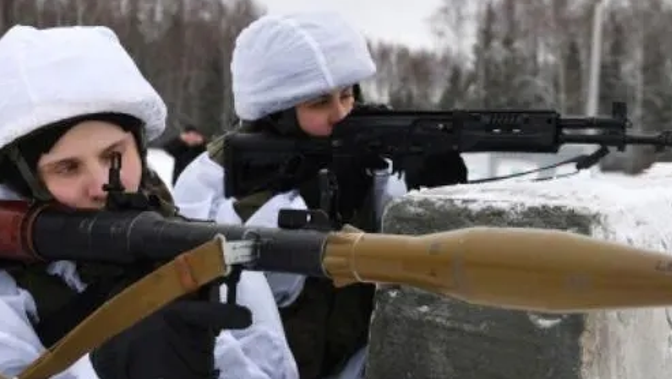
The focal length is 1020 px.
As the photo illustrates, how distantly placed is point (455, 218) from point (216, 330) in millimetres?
605

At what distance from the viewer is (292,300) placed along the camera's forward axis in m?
2.73

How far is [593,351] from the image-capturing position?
6.05 ft

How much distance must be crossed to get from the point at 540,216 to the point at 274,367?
2.24 feet

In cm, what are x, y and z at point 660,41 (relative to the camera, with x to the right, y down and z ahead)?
(1367, -623, 4329)

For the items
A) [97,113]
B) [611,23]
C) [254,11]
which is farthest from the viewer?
[254,11]

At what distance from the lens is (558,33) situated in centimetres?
4370

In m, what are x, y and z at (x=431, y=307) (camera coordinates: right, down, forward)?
(0.19, 0.23, 2.02)

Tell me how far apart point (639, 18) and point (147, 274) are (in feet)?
146

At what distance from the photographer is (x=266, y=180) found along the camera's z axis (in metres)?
3.05

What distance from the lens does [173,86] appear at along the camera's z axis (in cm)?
4829

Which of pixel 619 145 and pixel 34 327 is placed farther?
pixel 619 145

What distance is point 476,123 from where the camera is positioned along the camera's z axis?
125 inches

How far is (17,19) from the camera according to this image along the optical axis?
45.2 meters

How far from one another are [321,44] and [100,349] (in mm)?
1623

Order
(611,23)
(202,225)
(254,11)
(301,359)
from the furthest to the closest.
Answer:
(254,11) → (611,23) → (301,359) → (202,225)

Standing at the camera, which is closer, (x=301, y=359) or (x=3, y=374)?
(x=3, y=374)

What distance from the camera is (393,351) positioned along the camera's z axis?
208 cm

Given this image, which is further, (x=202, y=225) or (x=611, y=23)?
(x=611, y=23)

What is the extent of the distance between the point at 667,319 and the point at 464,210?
21.3 inches

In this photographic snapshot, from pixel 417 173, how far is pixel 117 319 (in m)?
1.60

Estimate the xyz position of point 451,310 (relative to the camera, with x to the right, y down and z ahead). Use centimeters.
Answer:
(23, 24, 199)

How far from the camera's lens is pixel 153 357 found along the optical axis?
160cm
